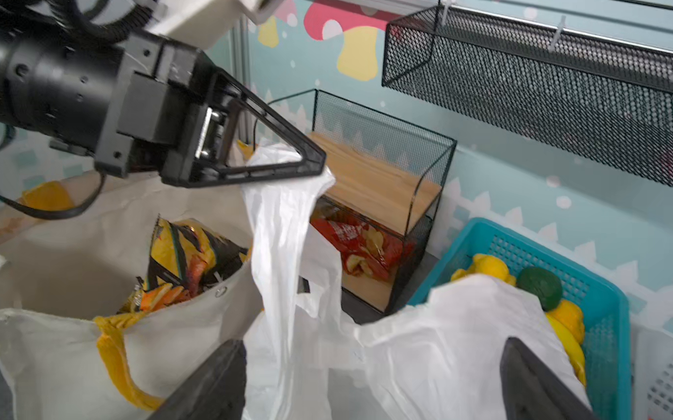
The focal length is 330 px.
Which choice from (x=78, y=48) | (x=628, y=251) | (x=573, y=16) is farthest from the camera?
(x=628, y=251)

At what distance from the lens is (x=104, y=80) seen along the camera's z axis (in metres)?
0.179

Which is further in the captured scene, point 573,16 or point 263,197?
point 573,16

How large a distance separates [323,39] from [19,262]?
58.6 centimetres

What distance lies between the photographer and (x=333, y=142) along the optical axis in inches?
25.70

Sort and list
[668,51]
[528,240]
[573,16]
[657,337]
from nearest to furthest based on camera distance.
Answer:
[668,51], [573,16], [657,337], [528,240]

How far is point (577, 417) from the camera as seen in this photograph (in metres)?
0.064

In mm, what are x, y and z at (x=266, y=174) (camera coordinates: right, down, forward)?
(-41, -21, 206)

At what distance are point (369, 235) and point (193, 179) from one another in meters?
0.397

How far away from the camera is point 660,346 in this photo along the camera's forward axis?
1.425ft

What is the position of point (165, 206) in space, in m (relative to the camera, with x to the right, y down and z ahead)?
(-0.242, -0.008, 0.507)

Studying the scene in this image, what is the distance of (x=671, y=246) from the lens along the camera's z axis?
43.5 centimetres

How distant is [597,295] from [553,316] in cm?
8.8

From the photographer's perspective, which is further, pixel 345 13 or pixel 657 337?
pixel 345 13

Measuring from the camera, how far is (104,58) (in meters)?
0.181

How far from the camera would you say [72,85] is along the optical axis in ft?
0.589

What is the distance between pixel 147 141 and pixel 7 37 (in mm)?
90

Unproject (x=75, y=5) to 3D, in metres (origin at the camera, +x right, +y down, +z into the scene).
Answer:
(-0.120, -0.090, 0.159)

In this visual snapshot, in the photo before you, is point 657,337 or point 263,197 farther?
point 657,337

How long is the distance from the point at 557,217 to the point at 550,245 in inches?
2.10

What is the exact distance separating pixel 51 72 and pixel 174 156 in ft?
0.229

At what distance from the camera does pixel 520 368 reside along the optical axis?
0.081 meters

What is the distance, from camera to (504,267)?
53.4cm
